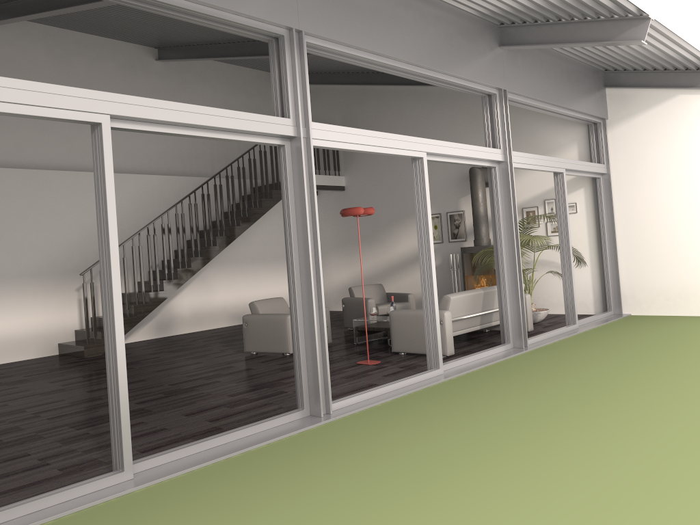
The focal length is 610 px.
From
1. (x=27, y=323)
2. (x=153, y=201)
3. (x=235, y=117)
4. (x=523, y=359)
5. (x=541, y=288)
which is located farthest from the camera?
(x=153, y=201)

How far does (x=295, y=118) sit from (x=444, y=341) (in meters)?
3.33

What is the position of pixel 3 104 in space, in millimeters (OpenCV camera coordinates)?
(-1865, -721, 3257)

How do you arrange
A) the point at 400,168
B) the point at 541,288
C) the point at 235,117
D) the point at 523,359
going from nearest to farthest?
the point at 235,117 → the point at 523,359 → the point at 541,288 → the point at 400,168

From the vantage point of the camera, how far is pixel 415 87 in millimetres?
12053

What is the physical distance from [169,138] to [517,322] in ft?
28.1

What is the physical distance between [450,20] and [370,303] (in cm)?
466

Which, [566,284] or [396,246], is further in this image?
[396,246]

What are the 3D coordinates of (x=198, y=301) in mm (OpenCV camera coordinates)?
(-2933, 1202, 11735)

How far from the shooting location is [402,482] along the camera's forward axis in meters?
3.30

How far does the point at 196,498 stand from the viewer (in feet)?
10.8

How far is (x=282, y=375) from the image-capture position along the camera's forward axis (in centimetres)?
660

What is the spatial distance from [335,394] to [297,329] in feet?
3.53

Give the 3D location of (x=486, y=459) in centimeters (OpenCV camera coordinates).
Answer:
(80, 130, 356)

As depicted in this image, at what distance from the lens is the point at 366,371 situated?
21.3 feet

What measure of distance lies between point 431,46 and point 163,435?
172 inches

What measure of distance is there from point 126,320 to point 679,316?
8407 millimetres

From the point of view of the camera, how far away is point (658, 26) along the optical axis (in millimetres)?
6444

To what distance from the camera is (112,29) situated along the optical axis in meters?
10.6

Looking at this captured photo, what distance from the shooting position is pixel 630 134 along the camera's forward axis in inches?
366

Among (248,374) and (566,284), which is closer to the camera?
(248,374)

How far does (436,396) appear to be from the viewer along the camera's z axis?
16.9 ft

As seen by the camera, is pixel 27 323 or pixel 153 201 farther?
pixel 153 201
